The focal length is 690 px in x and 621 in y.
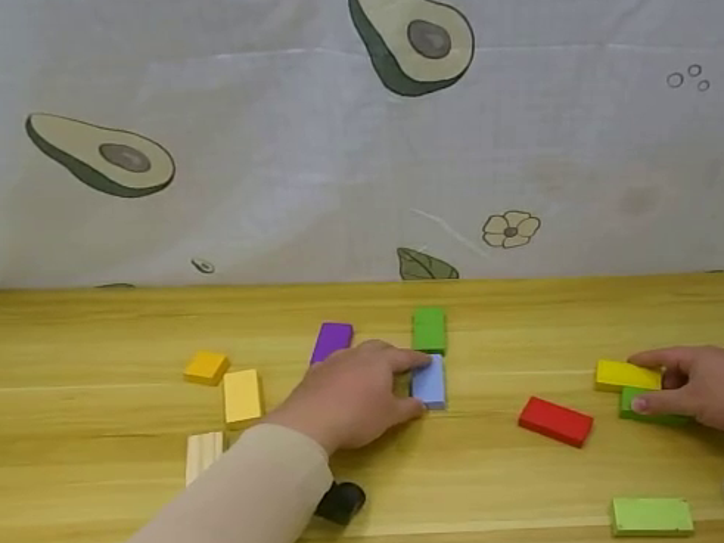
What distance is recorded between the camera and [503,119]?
0.58 meters

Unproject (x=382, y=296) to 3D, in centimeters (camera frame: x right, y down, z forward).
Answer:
(2.2, 2.9, 70.8)

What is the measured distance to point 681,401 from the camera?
1.715ft

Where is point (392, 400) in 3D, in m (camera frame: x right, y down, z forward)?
(0.024, 0.113, 0.540)

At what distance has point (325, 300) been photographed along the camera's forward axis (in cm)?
71.3

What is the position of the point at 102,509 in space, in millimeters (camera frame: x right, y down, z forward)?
(-201, 209, 564)

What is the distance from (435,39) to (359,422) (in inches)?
12.65

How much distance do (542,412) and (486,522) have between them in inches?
4.61

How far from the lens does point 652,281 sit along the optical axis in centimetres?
69.4

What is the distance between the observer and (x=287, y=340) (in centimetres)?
67.7

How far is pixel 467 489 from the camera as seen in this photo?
1.767 feet

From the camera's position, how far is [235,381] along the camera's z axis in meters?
0.64

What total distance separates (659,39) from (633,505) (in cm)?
40.1

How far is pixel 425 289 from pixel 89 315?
331mm

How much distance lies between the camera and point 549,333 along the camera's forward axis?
0.65 m

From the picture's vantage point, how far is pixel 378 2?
519 mm

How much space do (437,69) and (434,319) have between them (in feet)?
0.83

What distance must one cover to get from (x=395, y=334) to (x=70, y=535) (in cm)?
32.2
